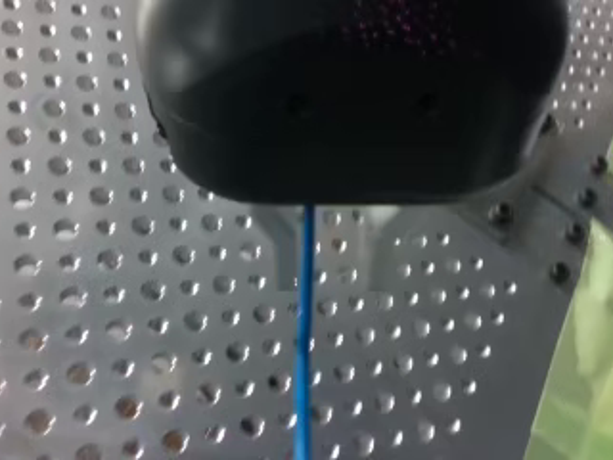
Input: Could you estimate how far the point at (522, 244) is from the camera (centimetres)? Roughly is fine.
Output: 30cm
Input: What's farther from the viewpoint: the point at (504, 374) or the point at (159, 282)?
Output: the point at (504, 374)
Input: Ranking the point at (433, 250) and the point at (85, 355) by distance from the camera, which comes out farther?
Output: the point at (433, 250)
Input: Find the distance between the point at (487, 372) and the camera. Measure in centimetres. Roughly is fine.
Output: 26cm
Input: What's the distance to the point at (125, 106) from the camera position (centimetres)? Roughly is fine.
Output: 25cm
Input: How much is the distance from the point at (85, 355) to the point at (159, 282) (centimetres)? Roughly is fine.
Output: 4cm
